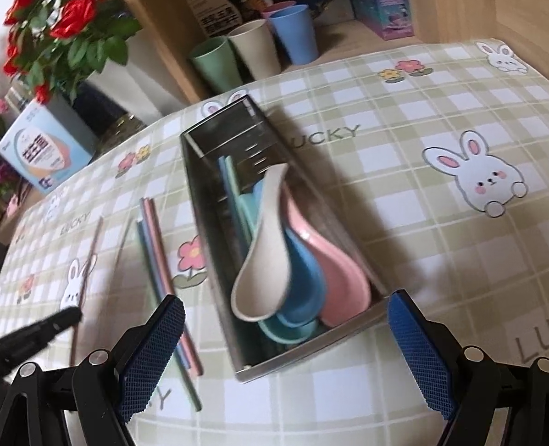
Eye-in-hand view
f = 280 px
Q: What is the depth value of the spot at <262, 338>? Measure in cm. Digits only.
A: 17.6
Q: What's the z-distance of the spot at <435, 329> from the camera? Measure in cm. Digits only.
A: 7.9
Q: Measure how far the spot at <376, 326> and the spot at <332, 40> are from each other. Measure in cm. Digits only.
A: 55.1
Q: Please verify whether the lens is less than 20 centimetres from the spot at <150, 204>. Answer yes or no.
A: no
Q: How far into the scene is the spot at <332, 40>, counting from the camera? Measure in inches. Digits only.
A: 19.2
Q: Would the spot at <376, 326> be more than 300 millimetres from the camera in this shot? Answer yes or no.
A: no
